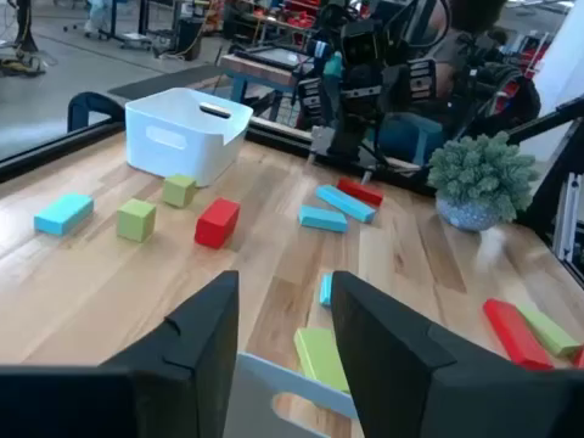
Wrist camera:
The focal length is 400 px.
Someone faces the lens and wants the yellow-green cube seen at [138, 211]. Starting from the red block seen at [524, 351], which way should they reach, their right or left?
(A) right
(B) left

A

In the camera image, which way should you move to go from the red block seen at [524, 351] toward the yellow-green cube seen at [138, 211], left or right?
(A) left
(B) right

A

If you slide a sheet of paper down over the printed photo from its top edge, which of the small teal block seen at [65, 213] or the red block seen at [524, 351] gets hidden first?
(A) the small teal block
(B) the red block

A

